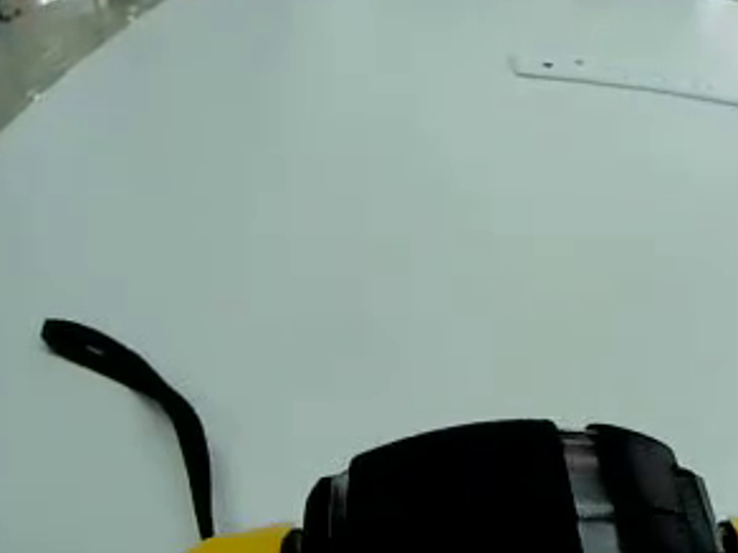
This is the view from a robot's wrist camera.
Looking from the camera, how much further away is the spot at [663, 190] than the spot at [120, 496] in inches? The additional distance from the camera to the spot at [663, 190], beyond the spot at [120, 496], is 4.7in.
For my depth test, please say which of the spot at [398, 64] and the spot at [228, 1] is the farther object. When the spot at [398, 64] and the spot at [228, 1] are compared by camera distance, the farther is the spot at [228, 1].
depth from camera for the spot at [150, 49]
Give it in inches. The spot at [150, 49] sits 20.2in from the camera.
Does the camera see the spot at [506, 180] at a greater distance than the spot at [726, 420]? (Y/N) Y.
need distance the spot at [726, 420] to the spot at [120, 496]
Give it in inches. The spot at [120, 496] lies at a distance from the spot at [726, 420] of about 9.1in.
